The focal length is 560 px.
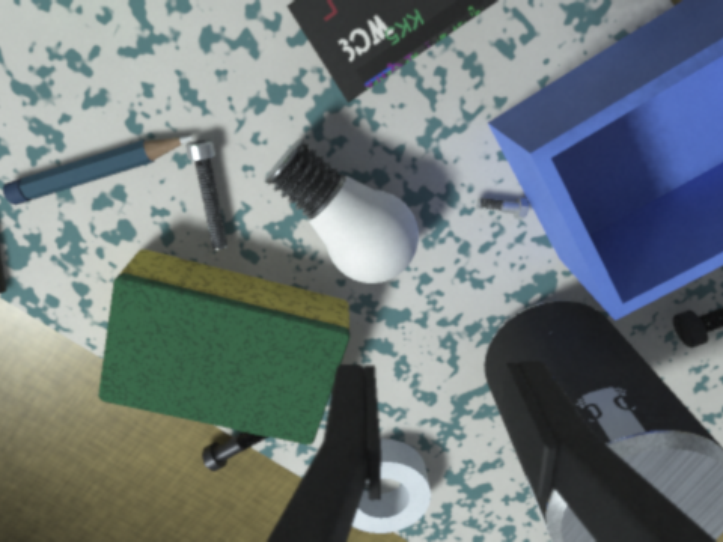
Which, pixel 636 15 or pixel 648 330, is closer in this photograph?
pixel 636 15

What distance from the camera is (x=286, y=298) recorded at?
0.273m

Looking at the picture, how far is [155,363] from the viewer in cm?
26.5

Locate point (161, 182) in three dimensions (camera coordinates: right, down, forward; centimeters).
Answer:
(-9.5, -4.2, 26.4)

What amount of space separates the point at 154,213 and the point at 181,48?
7.8 cm

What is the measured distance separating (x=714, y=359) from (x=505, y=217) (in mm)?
155

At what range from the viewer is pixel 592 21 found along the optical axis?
24.2 centimetres

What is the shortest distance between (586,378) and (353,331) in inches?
4.72

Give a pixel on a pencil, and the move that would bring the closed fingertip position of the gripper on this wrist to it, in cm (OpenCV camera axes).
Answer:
(89, 169), offset (-14.1, -7.3, 11.9)

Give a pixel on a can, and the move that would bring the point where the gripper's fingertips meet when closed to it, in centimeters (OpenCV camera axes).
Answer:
[616,413], offset (7.9, 2.7, 8.4)

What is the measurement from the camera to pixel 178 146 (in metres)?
0.257

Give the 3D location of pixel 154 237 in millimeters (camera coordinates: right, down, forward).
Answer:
(-103, -17, 275)

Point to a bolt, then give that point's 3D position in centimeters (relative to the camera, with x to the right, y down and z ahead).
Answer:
[505,207], at (6.9, -3.1, 26.8)

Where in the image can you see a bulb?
(348,216)

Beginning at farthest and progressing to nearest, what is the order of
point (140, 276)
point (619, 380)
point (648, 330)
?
point (648, 330) > point (140, 276) > point (619, 380)

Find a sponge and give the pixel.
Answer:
(222, 347)

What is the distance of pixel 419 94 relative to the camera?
252mm

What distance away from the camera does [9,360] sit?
302mm

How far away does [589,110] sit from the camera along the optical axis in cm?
20.2

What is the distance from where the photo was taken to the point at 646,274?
23.5cm

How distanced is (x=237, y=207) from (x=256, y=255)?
0.088ft

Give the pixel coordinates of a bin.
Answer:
(680,146)
